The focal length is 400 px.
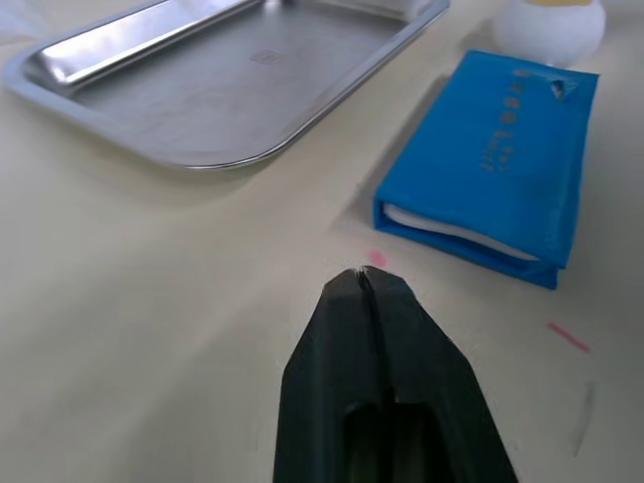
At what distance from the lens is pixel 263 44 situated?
30.6cm

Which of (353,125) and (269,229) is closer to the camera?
(269,229)

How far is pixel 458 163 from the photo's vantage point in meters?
0.183

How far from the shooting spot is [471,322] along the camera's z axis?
0.495 feet

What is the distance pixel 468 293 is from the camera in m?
0.159

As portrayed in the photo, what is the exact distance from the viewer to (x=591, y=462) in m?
0.119

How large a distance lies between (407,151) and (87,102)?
0.209 m

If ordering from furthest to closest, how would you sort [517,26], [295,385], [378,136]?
[517,26] > [378,136] > [295,385]

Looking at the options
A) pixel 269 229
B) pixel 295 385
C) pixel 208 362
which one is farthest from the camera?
pixel 269 229

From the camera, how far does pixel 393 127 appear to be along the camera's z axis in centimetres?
22.7

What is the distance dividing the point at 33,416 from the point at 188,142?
145 mm

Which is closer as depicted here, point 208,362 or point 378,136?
point 208,362

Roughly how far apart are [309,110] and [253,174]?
6.0 cm

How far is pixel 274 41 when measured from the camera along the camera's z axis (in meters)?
0.310

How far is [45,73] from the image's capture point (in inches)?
10.13

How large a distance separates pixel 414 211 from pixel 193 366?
0.103 metres

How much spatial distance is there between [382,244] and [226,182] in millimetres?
82

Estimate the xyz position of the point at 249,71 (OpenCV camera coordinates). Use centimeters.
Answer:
(-5.2, -11.8, 27.6)

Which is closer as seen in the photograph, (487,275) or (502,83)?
(487,275)

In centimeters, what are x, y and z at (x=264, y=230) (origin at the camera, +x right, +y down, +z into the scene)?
(-2.6, -0.4, 17.6)

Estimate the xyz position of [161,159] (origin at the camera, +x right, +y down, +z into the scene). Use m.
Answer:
(-0.080, -0.040, 0.195)

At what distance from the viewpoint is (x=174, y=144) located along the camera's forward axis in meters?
0.216

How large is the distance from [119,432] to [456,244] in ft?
0.462
